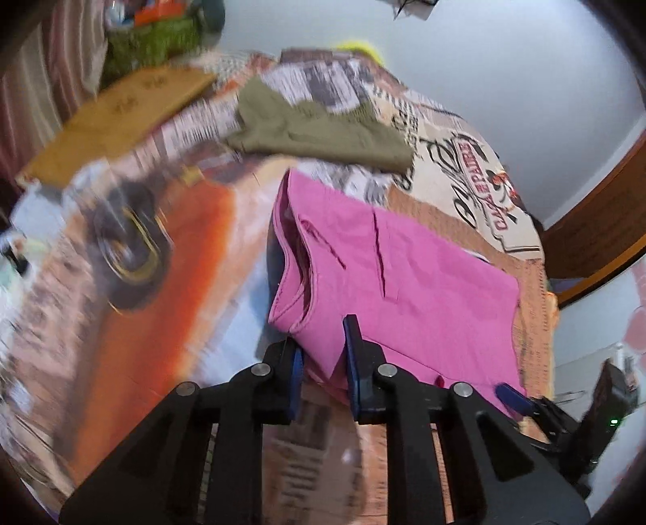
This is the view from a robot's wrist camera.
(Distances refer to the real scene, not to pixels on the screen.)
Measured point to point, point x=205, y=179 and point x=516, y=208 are 63 cm apart.
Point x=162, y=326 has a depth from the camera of 17 cm.
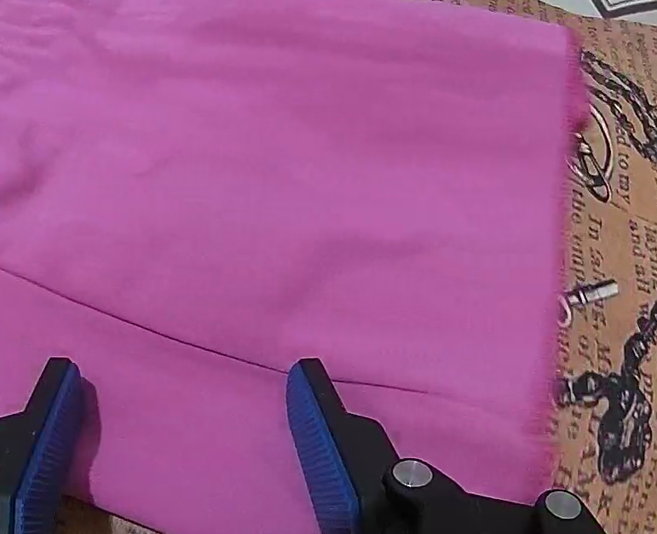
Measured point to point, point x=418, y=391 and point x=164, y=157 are 10 cm apart.
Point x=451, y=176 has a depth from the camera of 15 cm.
